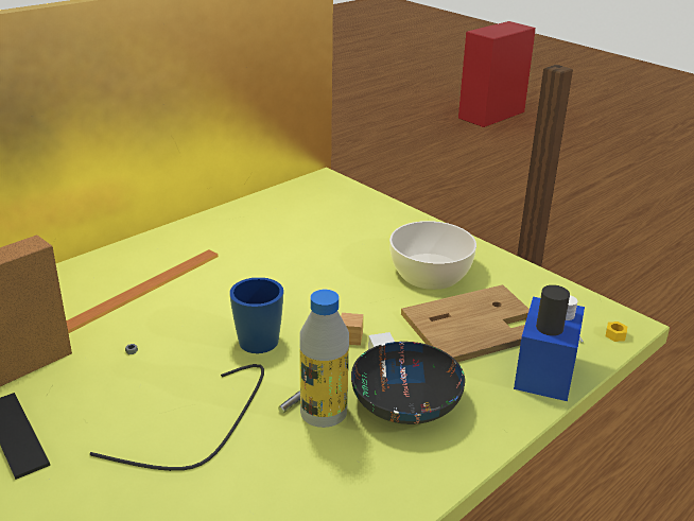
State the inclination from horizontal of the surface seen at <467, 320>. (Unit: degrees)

Approximately 0 degrees

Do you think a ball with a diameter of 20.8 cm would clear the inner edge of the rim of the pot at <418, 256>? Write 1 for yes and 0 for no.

0

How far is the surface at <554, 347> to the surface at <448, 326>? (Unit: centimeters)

Approximately 17.5 cm

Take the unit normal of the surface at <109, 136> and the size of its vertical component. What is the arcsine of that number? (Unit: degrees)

Approximately 0 degrees

